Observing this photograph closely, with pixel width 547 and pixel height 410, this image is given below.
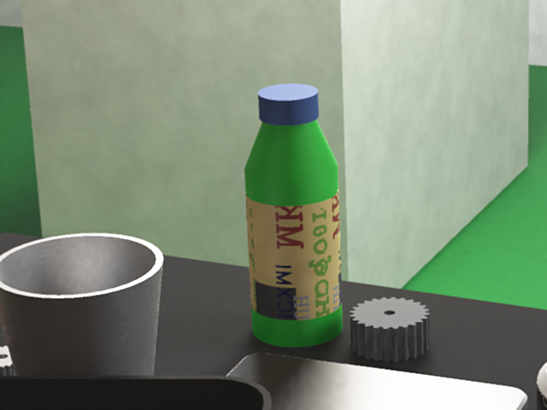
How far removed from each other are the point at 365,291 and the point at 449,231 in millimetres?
1783

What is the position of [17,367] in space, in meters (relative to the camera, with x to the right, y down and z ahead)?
(-0.115, 0.073, 0.771)

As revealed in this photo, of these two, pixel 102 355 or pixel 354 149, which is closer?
pixel 102 355

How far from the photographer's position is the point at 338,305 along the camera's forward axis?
88.4 centimetres

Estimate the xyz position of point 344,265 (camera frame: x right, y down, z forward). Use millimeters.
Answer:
(98, 83, 2351)

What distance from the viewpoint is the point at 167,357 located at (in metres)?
0.872

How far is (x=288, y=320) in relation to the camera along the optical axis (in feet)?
2.863

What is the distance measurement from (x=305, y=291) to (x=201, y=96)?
151.5 centimetres

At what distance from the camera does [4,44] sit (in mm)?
4061

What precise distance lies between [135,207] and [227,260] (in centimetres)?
15.9

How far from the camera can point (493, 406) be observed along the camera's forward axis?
787mm

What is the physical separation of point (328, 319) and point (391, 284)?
1.634 metres

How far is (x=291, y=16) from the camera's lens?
7.427 ft

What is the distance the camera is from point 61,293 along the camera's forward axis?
31.92 inches

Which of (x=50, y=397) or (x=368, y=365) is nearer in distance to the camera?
(x=50, y=397)

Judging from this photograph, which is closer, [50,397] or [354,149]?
[50,397]

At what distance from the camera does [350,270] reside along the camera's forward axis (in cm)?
236.0
